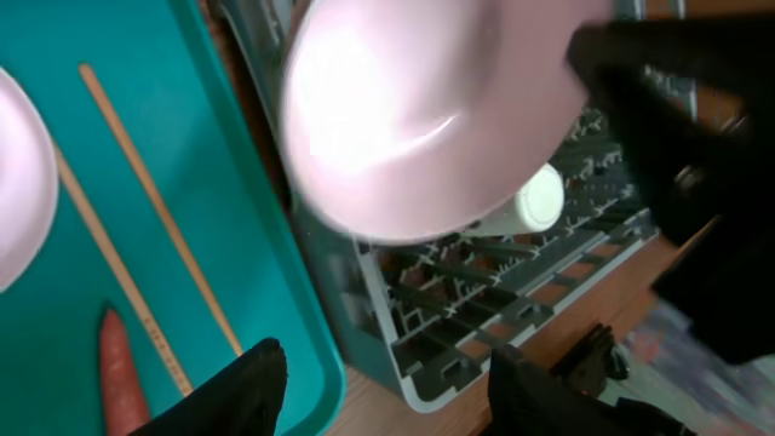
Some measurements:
The alignment correction needed for the white plate at (x=28, y=161) in the tool frame is 0.213 m to the left and 0.001 m up.
Only counting the approach direction, the white plate at (x=28, y=161) is forward of the fingertip plane by 0.151 m.
